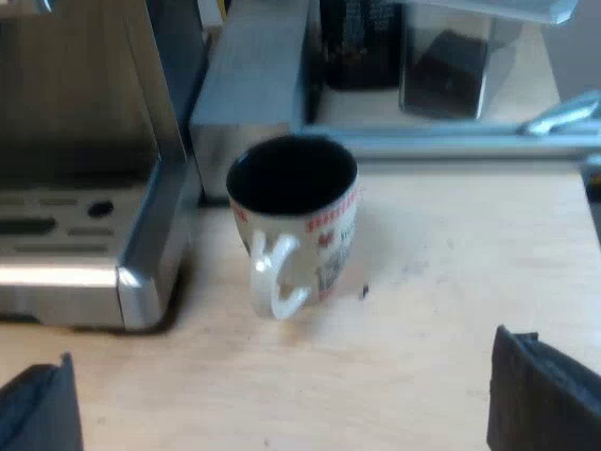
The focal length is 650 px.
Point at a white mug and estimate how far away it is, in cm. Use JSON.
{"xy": [295, 223], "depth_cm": 37.5}
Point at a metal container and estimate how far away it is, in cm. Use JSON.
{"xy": [442, 64], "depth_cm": 57.4}
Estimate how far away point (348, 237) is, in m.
0.414
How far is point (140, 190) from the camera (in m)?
0.469
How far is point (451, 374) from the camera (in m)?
0.406
